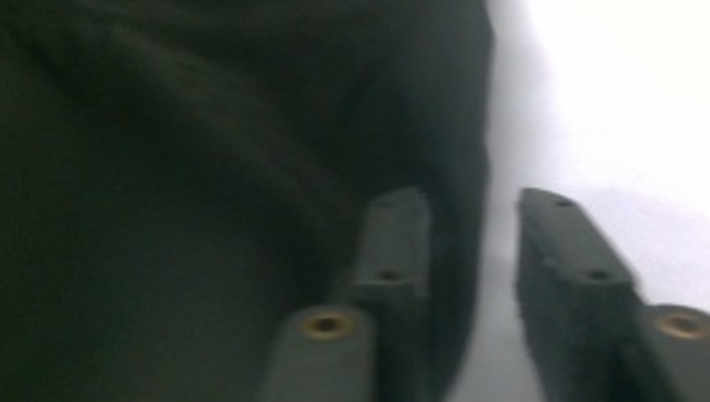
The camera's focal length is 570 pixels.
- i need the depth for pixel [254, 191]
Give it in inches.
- About 6.3 inches.
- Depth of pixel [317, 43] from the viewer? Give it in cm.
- I'd say 17.7 centimetres.
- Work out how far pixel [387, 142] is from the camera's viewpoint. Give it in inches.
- Around 6.3 inches.
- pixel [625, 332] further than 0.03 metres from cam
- yes
